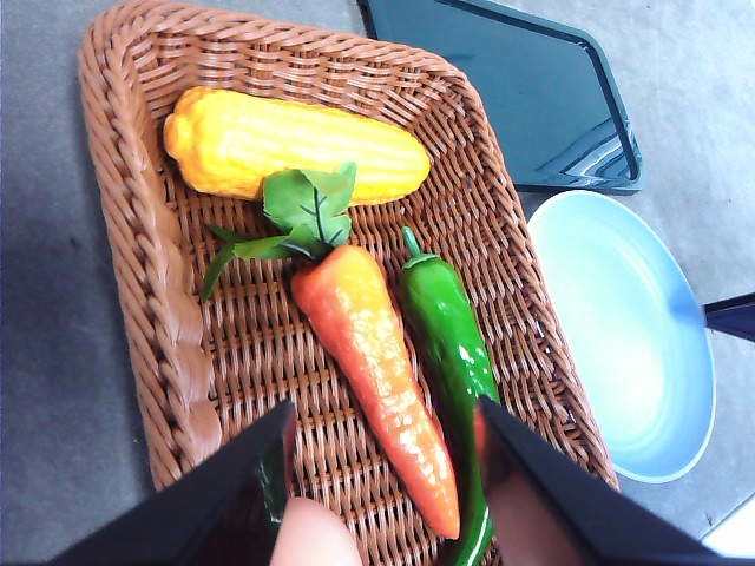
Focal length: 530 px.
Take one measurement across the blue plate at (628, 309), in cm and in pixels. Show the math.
True size ~ 20.3 cm
Edges: (585, 191), (686, 471)
Size in the image = sqrt((686 - 585)**2 + (471 - 191)**2) = 298 px
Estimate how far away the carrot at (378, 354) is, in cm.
24.9
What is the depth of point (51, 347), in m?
0.21
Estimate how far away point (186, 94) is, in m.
0.22
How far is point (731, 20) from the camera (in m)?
0.78
